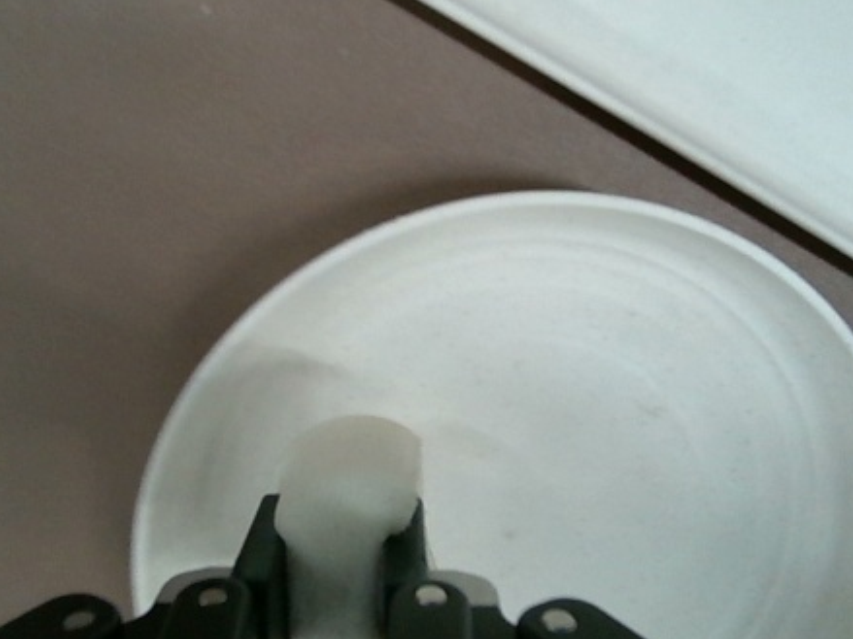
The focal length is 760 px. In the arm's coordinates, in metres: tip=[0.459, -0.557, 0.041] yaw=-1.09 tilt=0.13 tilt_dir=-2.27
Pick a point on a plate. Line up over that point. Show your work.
Plate: pixel (663, 443)
Going straight down, the gripper lands at: (339, 570)
Gap right in the image ≈ 0.087 m
Gap up in the image ≈ 0.010 m
Image right, in the arm's axes = (cos(yaw), sin(yaw)) = (cos(-1.09), sin(-1.09)) = (0.462, -0.887)
Image up, in the arm's axes = (-sin(yaw), cos(yaw)) = (0.887, 0.462)
Move = gap right × image right + gap up × image up = 0.087 × (0.462, -0.887) + 0.010 × (0.887, 0.462) = (0.049, -0.073) m
Target = tip + move = (0.459, -0.557) + (0.049, -0.073) = (0.508, -0.630) m
Distance to move = √(0.049² + (-0.073)²) = 0.088 m
Lined up before the move (within 0.02 m)? 0.088 ≥ 0.02, so no
